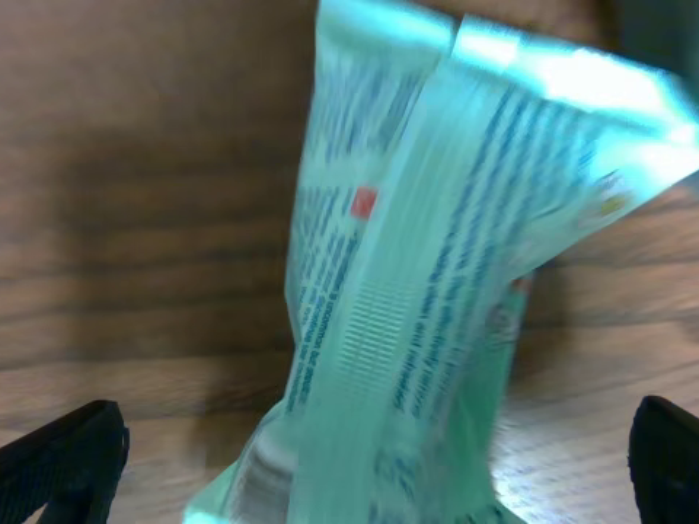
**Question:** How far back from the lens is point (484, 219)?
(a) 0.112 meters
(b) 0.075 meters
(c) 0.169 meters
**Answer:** (b) 0.075 meters

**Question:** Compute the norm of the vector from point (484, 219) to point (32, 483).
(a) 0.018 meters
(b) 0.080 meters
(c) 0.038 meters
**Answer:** (b) 0.080 meters

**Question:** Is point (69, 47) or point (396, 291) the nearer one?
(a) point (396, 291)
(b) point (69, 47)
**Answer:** (a) point (396, 291)

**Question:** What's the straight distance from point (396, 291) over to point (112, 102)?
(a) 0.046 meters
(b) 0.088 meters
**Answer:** (b) 0.088 meters

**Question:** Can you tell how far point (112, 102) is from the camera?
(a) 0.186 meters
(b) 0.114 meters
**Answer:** (b) 0.114 meters

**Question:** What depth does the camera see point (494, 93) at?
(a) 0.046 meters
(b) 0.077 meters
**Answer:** (b) 0.077 meters

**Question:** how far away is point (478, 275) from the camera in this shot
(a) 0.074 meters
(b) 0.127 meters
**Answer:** (a) 0.074 meters

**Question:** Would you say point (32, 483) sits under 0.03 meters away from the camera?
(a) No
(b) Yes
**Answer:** (a) No

